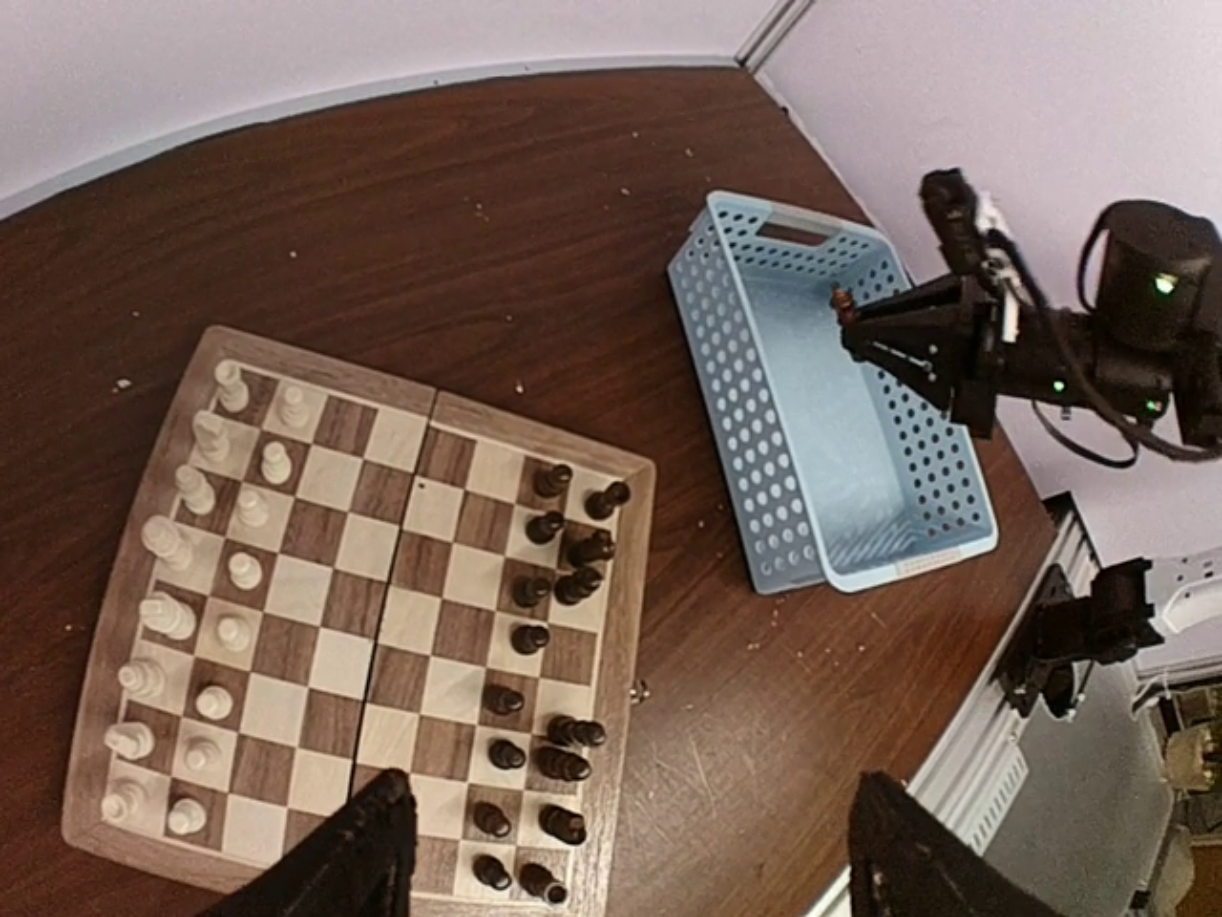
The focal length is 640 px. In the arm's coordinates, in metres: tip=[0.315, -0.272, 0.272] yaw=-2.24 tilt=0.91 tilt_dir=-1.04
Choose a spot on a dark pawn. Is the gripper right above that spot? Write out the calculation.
Dark pawn: at (604, 501)
Where the gripper would land: (433, 755)
Offset right in the picture ≈ 0.083 m
Offset up in the picture ≈ 0.143 m
Picture right, in the arm's axes = (cos(yaw), sin(yaw)) = (cos(-2.24), sin(-2.24)) = (-0.620, -0.784)
Picture up, in the arm's axes = (-sin(yaw), cos(yaw)) = (0.784, -0.620)
Move = offset right × picture right + offset up × picture up = 0.083 × (-0.620, -0.784) + 0.143 × (0.784, -0.620) = (0.061, -0.154) m
New position = tip + move = (0.315, -0.272) + (0.061, -0.154) = (0.376, -0.426) m
Distance to move = √(0.061² + (-0.154)²) = 0.166 m
Lined up (within 0.02 m)? 0.166 ≥ 0.02, so no
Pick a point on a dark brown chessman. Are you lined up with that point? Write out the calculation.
Dark brown chessman: at (537, 879)
Where the gripper would land: (433, 755)
Offset right in the picture ≈ 0.055 m
Offset up in the picture ≈ -0.065 m
Picture right, in the arm's axes = (cos(yaw), sin(yaw)) = (cos(-2.24), sin(-2.24)) = (-0.620, -0.784)
Picture up, in the arm's axes = (-sin(yaw), cos(yaw)) = (0.784, -0.620)
Move = offset right × picture right + offset up × picture up = 0.055 × (-0.620, -0.784) + (-0.065) × (0.784, -0.620) = (-0.085, -0.003) m
New position = tip + move = (0.315, -0.272) + (-0.085, -0.003) = (0.230, -0.275) m
Distance to move = √((-0.085)² + (-0.003)²) = 0.085 m
Lined up (within 0.02 m)? 0.085 ≥ 0.02, so no
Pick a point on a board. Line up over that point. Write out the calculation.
Board: at (392, 549)
Where the gripper would land: (433, 755)
Offset right in the picture ≈ -0.029 m
Offset up in the picture ≈ 0.103 m
Picture right, in the arm's axes = (cos(yaw), sin(yaw)) = (cos(-2.24), sin(-2.24)) = (-0.620, -0.784)
Picture up, in the arm's axes = (-sin(yaw), cos(yaw)) = (0.784, -0.620)
Move = offset right × picture right + offset up × picture up = -0.029 × (-0.620, -0.784) + 0.103 × (0.784, -0.620) = (0.099, -0.041) m
New position = tip + move = (0.315, -0.272) + (0.099, -0.041) = (0.414, -0.313) m
Distance to move = √(0.099² + (-0.041)²) = 0.107 m
Already lined up (within 0.02 m)? 0.107 ≥ 0.02, so no
